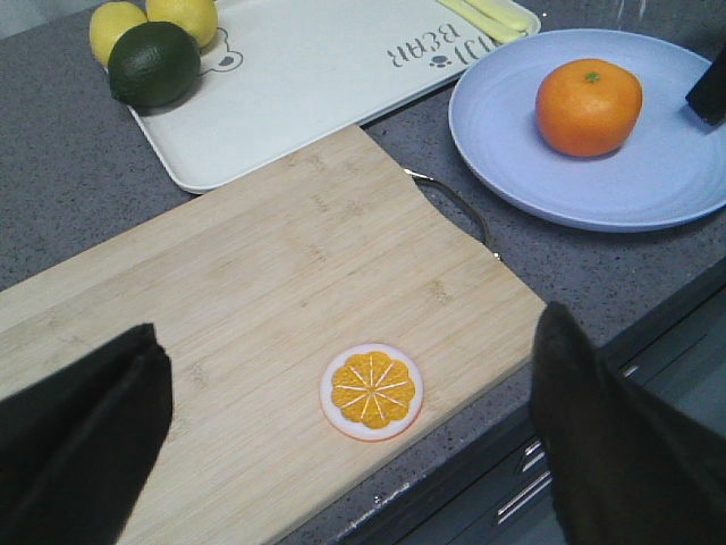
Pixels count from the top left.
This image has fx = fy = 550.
**I need to know if the point at 250,370 is closer than 20 centimetres to the camera.**
No.

**distance from camera to the point at 338,212? In centimetres, please. Roughly is fine. Don't use digits.**
Forty centimetres.

**From this vantage point, how far off is the point at 439,40? In centimetres, please. Roughly is fine. Don't use digits.**
Fifty-five centimetres.

**The point at 214,81 — depth? In centimetres, please. Roughly is fine. Don't use digits.**
Fifty-four centimetres.

**How far back from the lens is the point at 523,253? In centimetres, please. Roughly is fine. Don't use digits.**
Thirty-nine centimetres.

**What distance separates the point at 634,84 from the camera? In centimetres, please. Roughly is fine. Don't use digits.**
Forty centimetres.

